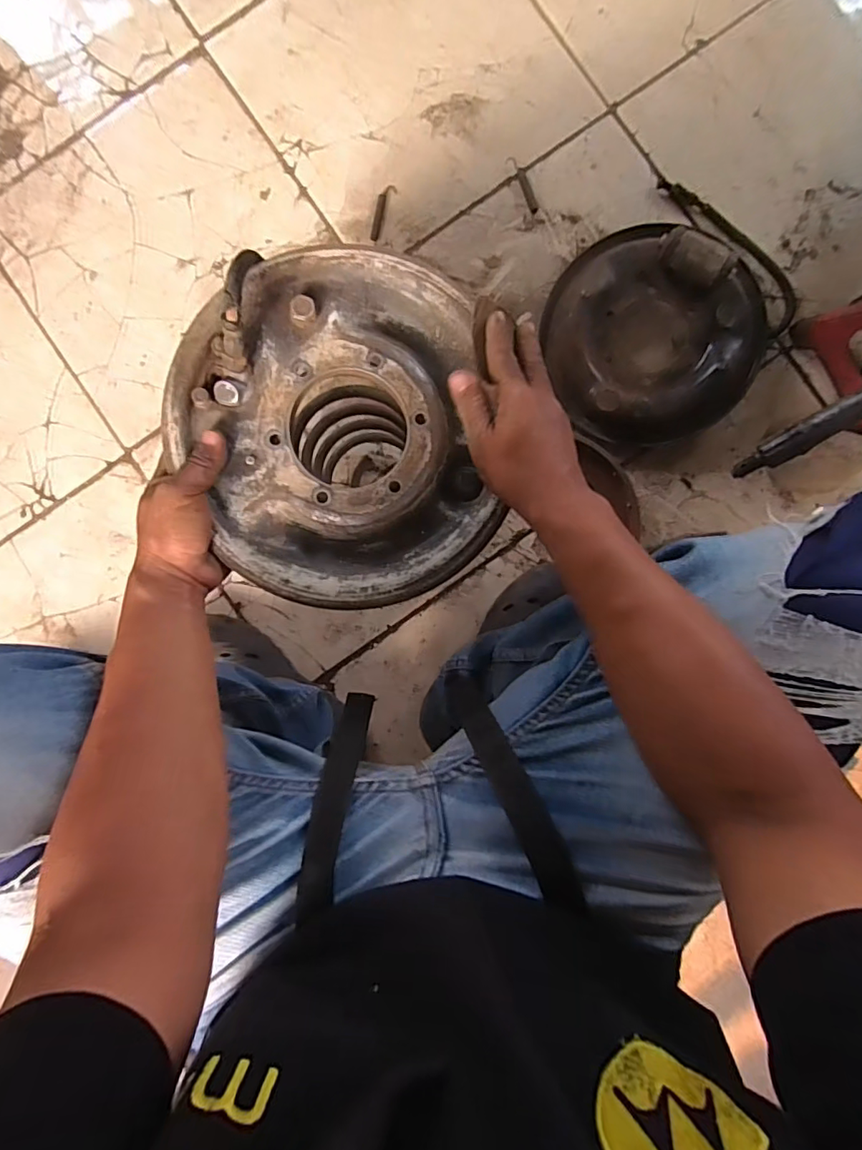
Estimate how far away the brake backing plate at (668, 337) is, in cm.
66.9
